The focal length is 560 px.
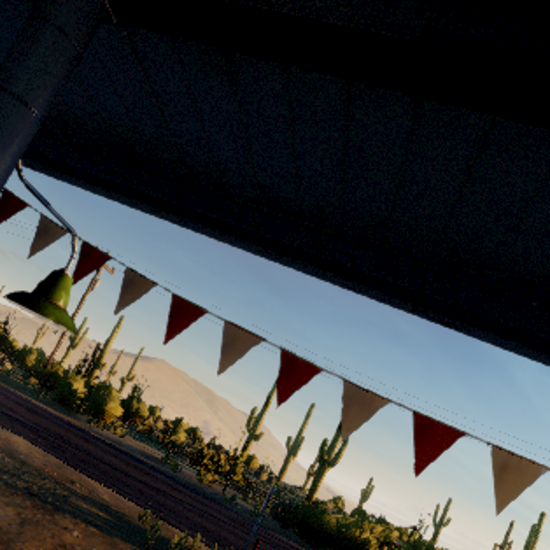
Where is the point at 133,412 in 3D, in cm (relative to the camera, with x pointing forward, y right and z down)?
(3847, -1026, 991)

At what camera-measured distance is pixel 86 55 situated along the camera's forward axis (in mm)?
3593

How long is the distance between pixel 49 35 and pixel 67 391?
2505cm

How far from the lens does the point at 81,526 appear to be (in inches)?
329

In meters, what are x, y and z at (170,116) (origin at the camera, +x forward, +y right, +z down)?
(3.88, -0.75, -1.08)

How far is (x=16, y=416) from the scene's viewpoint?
15.3 m

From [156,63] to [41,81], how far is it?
1.05 meters

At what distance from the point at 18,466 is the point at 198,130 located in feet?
28.9

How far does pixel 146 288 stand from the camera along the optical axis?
4.54 metres

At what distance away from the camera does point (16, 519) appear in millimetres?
7173

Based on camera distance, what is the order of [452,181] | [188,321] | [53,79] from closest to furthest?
[53,79]
[452,181]
[188,321]

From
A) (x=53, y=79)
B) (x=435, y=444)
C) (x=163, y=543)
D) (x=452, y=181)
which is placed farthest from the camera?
(x=163, y=543)

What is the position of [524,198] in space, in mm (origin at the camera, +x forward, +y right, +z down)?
(3183, 1236, -373)

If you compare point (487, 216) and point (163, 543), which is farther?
point (163, 543)

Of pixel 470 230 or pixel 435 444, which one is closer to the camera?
pixel 470 230

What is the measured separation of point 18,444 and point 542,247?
11.7 meters

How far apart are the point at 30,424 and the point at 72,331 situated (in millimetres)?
13801

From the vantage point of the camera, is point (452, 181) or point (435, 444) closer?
point (452, 181)

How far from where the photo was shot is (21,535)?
22.1 feet

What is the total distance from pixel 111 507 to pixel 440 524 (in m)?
72.0

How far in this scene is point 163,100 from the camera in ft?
12.2

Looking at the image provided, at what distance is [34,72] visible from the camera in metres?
2.42

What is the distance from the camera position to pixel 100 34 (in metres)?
3.32
